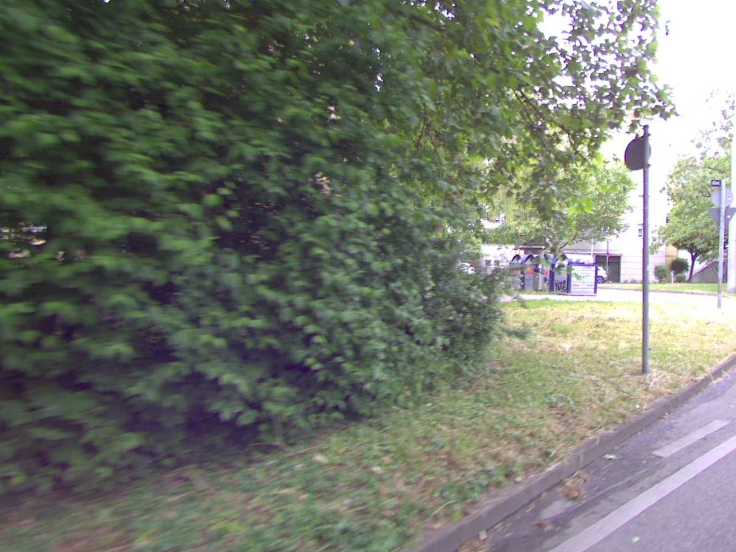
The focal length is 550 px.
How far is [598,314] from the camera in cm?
1315

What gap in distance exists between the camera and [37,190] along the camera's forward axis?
2.50 metres

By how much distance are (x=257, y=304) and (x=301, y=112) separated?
1124 mm

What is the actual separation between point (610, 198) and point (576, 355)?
40109mm

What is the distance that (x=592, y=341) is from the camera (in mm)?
9137

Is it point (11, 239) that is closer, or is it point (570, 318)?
point (11, 239)

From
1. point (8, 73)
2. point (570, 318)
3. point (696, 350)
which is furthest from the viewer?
point (570, 318)

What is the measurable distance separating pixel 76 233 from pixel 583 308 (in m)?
14.7

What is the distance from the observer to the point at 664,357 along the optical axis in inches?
301

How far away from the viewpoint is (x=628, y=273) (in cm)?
5318

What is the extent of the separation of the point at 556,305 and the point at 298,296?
14.4 metres

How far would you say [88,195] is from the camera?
111 inches

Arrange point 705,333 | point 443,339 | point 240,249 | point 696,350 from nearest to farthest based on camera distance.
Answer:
1. point 240,249
2. point 443,339
3. point 696,350
4. point 705,333

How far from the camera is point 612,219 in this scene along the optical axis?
49.9 meters

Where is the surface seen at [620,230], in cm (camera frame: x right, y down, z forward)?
(2458, -423, 5328)

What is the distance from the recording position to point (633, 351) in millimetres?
8087

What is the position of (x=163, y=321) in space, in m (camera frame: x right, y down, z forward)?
(-1.02, 0.22, 2.78)

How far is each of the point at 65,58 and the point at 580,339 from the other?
8.89 metres

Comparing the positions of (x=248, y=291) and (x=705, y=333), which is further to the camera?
(x=705, y=333)

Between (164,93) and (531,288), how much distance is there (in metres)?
23.5

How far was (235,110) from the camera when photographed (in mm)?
3367

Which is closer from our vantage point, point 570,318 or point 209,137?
point 209,137

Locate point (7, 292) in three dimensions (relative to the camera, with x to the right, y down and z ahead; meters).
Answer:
(-1.70, 0.08, 2.65)
